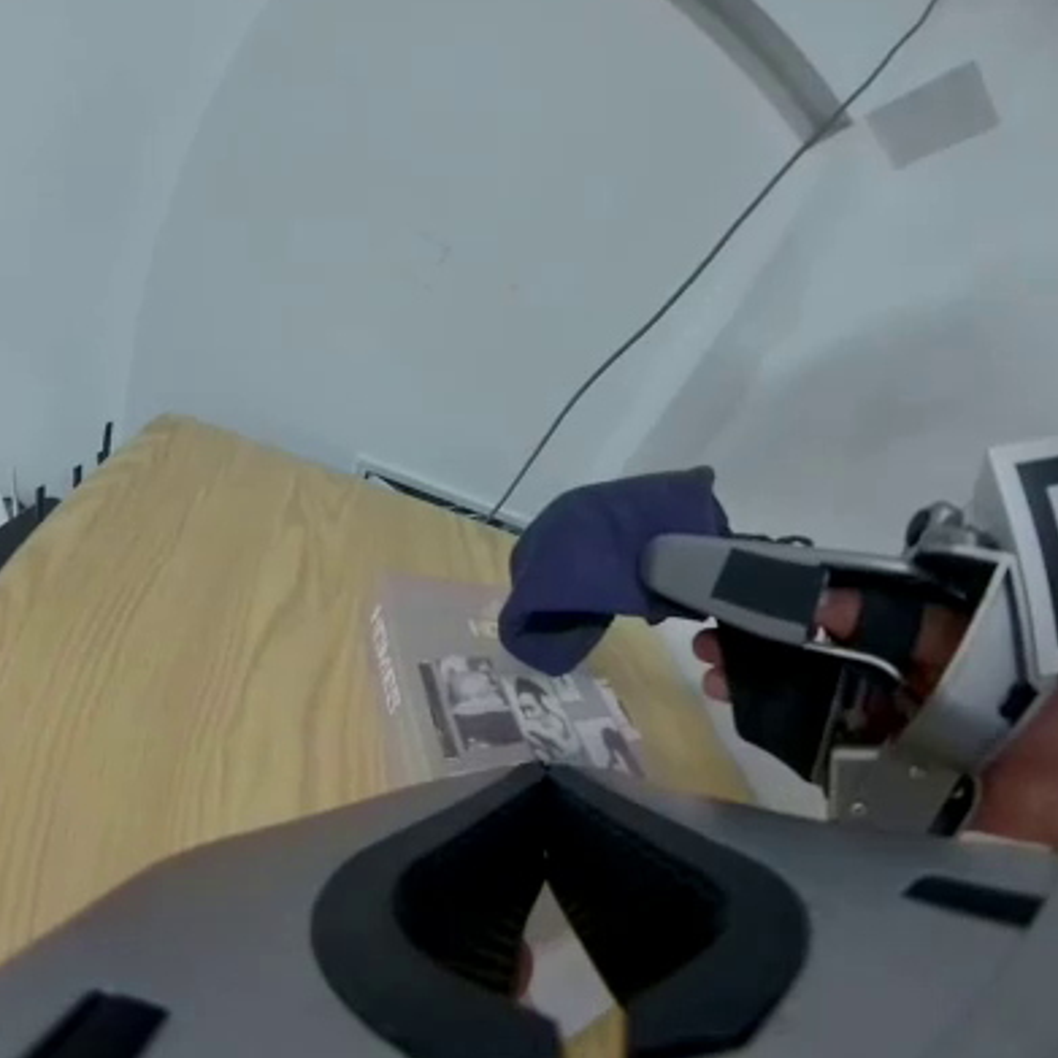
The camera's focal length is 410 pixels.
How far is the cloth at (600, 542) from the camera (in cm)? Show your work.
Real size ≈ 6.1 cm
Opposite edges: (579, 489), (630, 614)
Apparent size = √((630 − 579)² + (614 − 489)²) = 135 px
Distance = focal length × real size / apparent size = 410 × 6.1 / 135 = 18.5 cm
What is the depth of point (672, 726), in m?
0.381
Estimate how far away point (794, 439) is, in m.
0.452
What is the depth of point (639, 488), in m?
0.185
